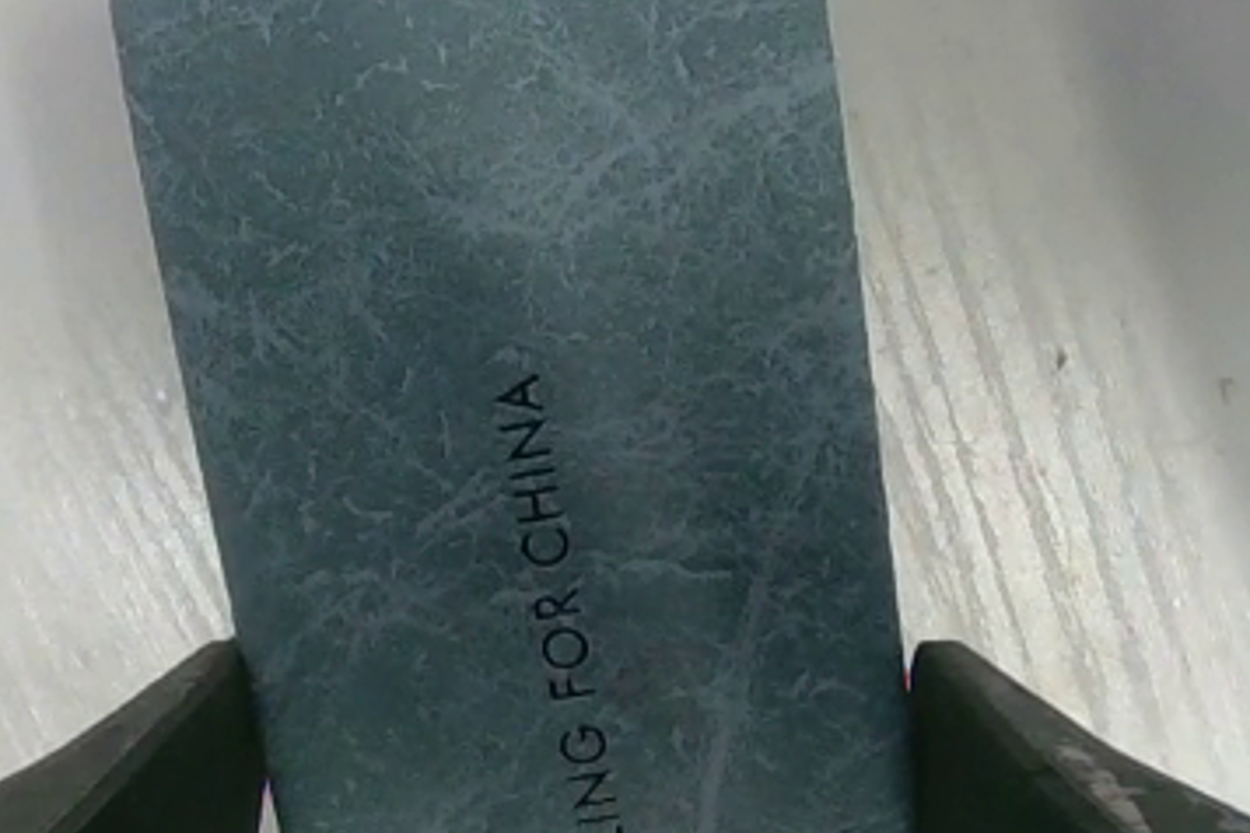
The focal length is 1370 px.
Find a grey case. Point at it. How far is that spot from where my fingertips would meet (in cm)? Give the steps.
Where the fingertips would meet: pixel (587, 674), depth ≈ 14.9 cm
Grey case: pixel (491, 148), depth ≈ 12.4 cm
Forward = object depth − fingertip depth = 12.4 − 14.9 = -2.5 cm
Right of the fingertips ≈ -0.8 cm
Down from the fingertips ≈ -5.1 cm
Distance = √(forward² + right² + down²) = √((-2.5)² + (-0.8)² + (-5.1)²) = 5.7 cm
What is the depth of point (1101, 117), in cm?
15.8
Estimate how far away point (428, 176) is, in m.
0.124
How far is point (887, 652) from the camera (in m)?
0.134
